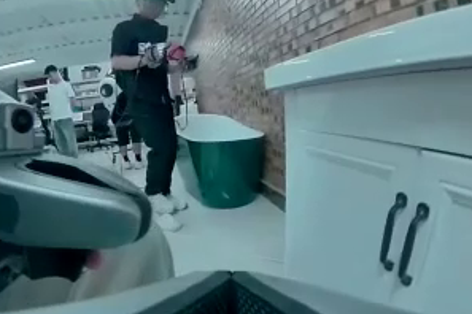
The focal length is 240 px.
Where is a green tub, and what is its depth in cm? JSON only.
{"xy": [221, 162], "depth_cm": 165.1}
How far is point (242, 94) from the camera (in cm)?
218.4
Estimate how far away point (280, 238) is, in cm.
128.7
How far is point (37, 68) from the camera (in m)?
4.433
